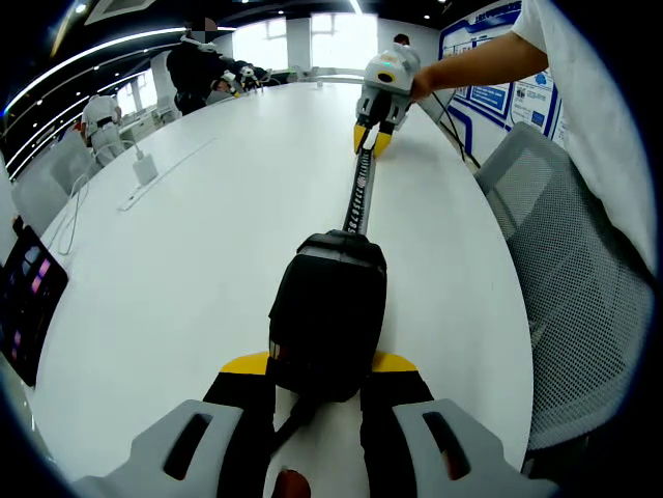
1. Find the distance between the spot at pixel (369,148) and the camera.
14.5 inches
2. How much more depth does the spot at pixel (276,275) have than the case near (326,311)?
4.4 inches
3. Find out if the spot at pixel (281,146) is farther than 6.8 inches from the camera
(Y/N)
Y
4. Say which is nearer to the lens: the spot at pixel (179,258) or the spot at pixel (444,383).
the spot at pixel (444,383)
